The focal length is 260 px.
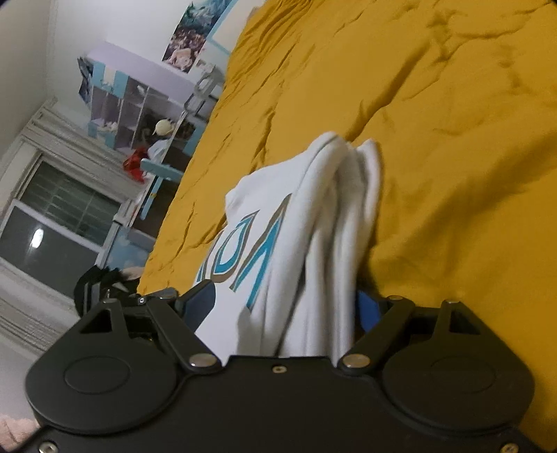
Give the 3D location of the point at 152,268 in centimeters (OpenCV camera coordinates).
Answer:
(-41.9, 13.4, 77.9)

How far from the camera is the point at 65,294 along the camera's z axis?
1.772 m

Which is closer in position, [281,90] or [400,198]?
[400,198]

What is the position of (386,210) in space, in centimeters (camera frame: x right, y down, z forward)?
(5.9, -0.9, 13.7)

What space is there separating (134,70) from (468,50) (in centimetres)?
216.3

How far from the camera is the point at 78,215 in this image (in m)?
2.151

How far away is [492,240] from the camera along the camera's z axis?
7.7 centimetres

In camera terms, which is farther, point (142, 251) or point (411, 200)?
point (142, 251)

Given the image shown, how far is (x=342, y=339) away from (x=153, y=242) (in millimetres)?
2296

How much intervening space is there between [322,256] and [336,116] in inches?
7.61

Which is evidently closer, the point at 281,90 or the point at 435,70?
the point at 435,70

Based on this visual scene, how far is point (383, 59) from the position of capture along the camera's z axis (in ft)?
0.699

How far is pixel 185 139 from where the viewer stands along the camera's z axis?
1.883m

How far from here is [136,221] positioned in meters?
1.976

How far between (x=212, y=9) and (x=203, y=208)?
153.3 cm

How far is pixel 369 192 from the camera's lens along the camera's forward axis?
0.464 ft

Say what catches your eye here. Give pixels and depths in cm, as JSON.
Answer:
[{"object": "folded white shirt", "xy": [296, 244], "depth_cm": 10.9}]

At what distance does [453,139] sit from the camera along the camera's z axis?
0.358 feet
